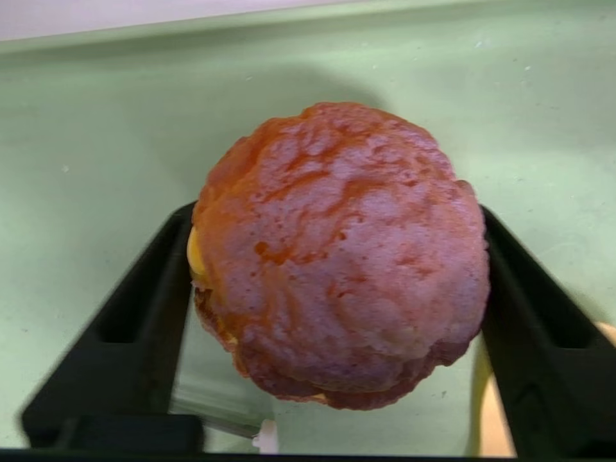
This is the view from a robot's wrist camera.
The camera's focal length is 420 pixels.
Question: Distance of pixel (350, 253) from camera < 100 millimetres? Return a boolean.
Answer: True

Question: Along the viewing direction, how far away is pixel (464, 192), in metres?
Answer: 0.080 metres, roughly.

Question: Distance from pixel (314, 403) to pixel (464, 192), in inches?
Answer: It's about 3.7 inches.

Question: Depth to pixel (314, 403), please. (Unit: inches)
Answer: I'd estimate 5.6 inches.

